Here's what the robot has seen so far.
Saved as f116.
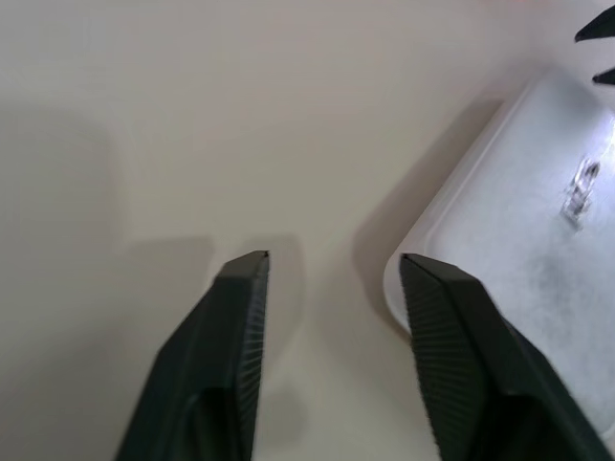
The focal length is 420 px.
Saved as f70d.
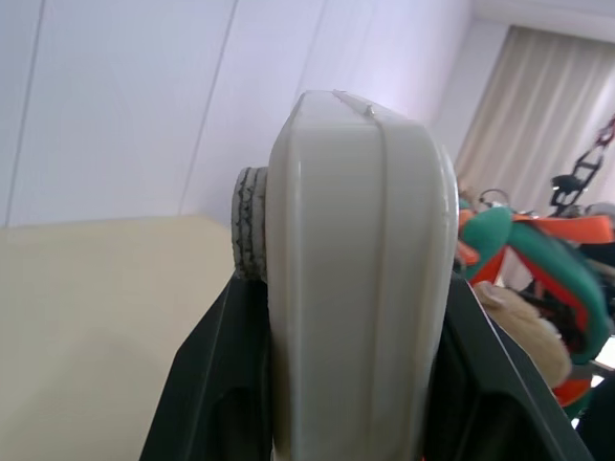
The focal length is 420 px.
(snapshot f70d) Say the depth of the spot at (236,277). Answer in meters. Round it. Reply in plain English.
It's roughly 0.08 metres from the lens.
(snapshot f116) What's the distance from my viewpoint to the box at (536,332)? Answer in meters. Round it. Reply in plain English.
It's 0.13 metres away.
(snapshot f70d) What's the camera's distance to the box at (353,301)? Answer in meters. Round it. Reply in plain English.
Estimated at 0.06 metres.
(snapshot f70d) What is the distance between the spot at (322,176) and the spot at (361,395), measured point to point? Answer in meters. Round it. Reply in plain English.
roughly 0.03 metres
